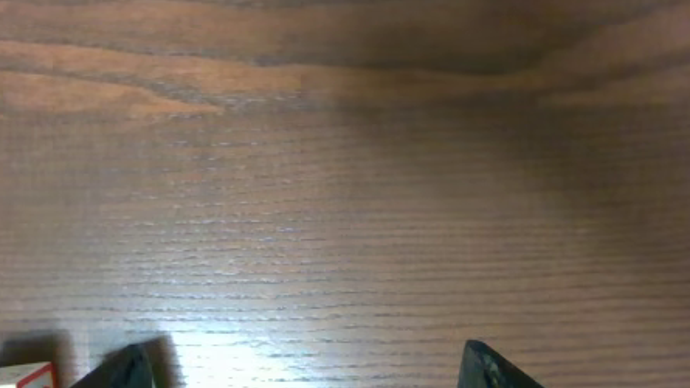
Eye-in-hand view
Along the camera's viewing axis, point column 337, row 44 is 22.5 centimeters out.
Looking through the camera, point column 521, row 44 is about 22.9 centimeters away.
The straight-line distance between point column 369, row 51 and point column 515, row 152 is 7.8 centimeters.
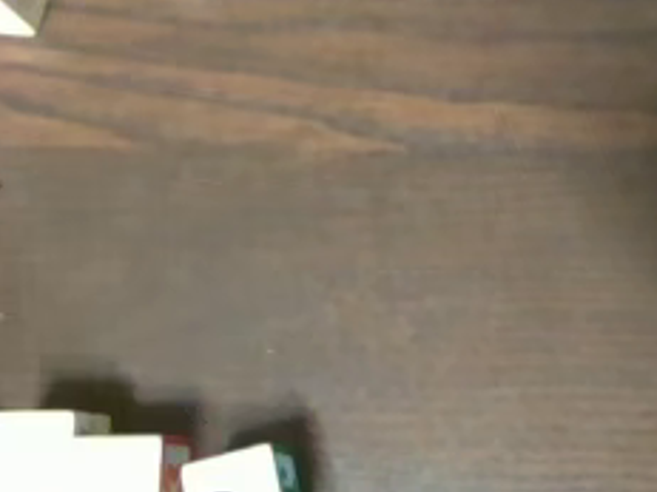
Along the camera's viewing axis, point column 428, row 402 is 33.0 centimeters out.
Looking through the camera, point column 189, row 78 is about 38.3 centimeters away.
The straight-line distance between point column 484, row 118 and point column 391, row 228 is 5.6 centimeters.
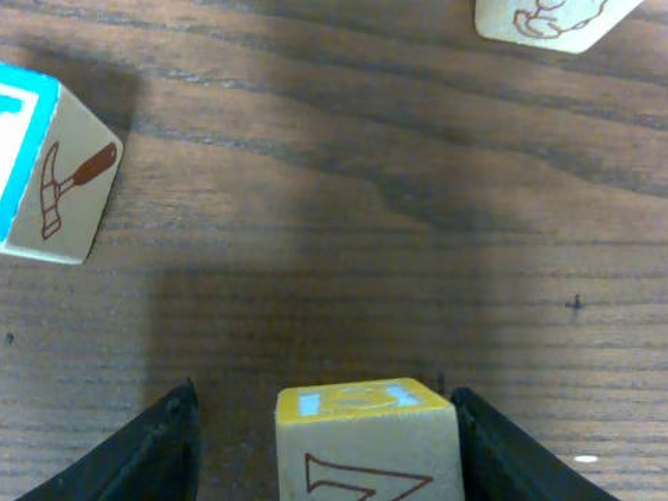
Along the camera's viewing axis, point column 416, row 192 is 11.0 centimeters out.
Looking through the camera, point column 484, row 146 is about 11.3 centimeters away.
The straight-line distance between point column 281, row 354 and point column 387, row 171 is 5.0 centimeters.
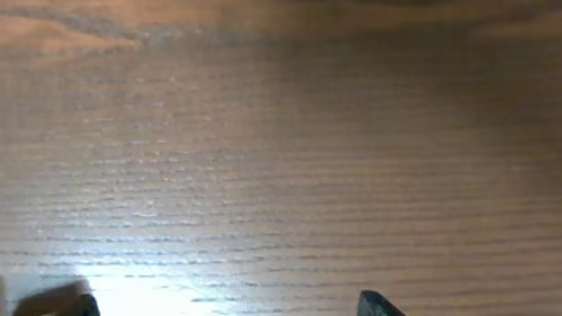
Along the camera's viewing axis, point column 310, row 258 is 22.0 centimeters out.
Looking through the camera, point column 254, row 158 is about 21.6 centimeters away.
The straight-line distance between point column 54, row 104 and point column 340, row 249 is 13.7 centimeters.
